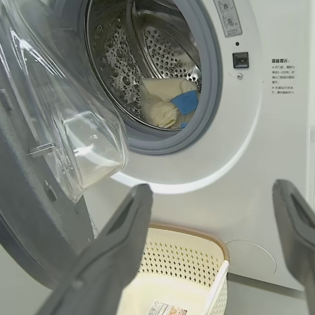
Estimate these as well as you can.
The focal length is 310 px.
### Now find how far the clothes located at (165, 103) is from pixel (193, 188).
Approximately 20.2 centimetres.

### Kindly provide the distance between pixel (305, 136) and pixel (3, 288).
Approximately 80.4 centimetres.

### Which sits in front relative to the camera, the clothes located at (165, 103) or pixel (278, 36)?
Pixel (278, 36).

